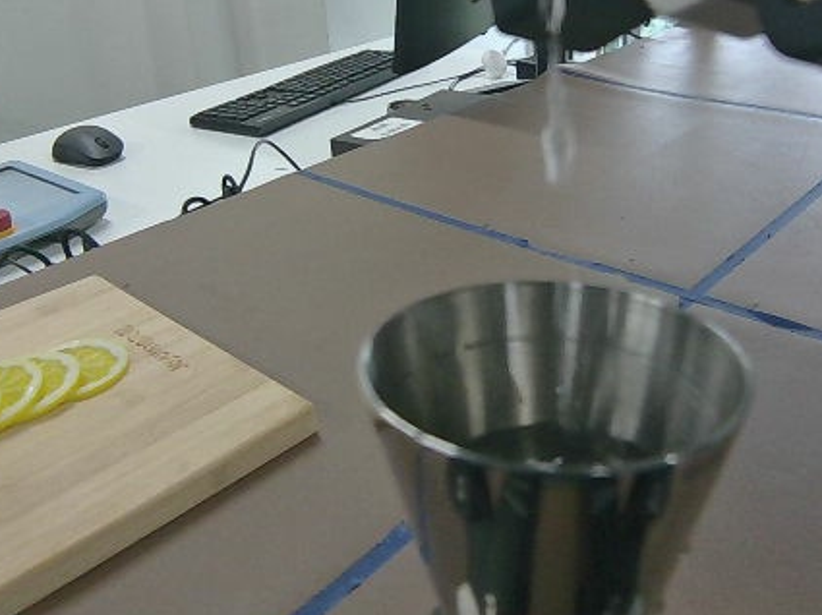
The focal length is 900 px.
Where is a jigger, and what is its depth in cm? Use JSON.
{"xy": [557, 420], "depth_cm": 14.0}
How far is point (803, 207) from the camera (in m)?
0.695
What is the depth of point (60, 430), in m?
0.444
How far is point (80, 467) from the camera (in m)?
0.418
